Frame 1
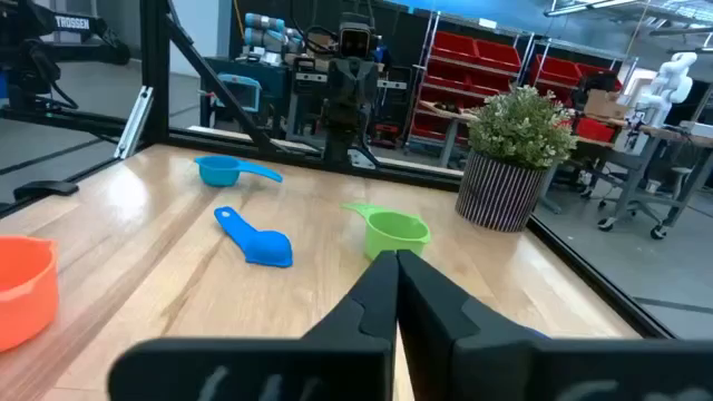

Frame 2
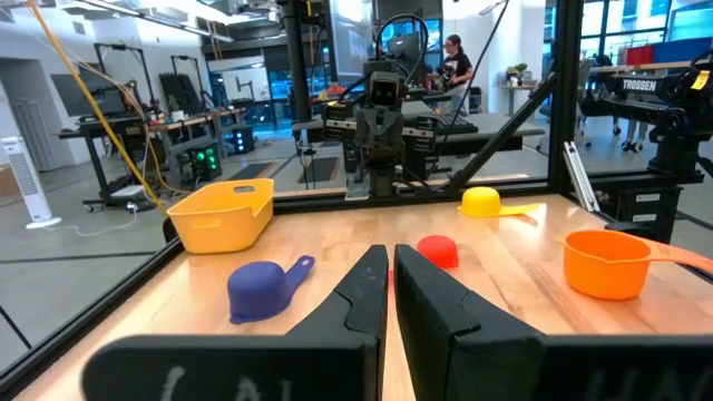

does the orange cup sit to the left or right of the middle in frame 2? right
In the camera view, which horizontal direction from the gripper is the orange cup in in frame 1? left
